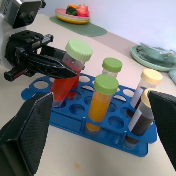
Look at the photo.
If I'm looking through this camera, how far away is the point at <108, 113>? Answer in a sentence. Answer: Looking through the camera, the point at <108, 113> is about 25.4 centimetres away.
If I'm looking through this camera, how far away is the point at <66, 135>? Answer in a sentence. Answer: Looking through the camera, the point at <66, 135> is about 25.7 centimetres away.
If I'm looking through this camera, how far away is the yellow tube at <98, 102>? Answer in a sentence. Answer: Looking through the camera, the yellow tube at <98, 102> is about 21.0 centimetres away.
